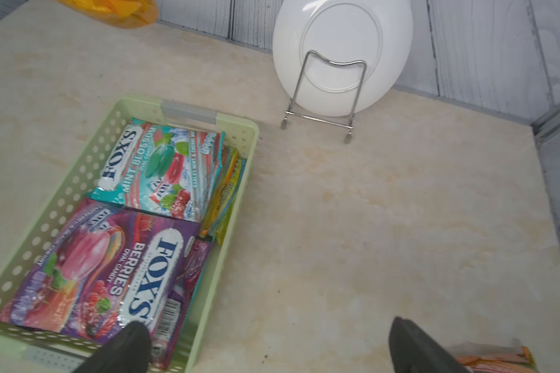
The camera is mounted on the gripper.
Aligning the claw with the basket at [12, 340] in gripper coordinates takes 22.8 centimetres left and 13.3 centimetres down.
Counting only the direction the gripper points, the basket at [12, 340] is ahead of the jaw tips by 8.0 centimetres.
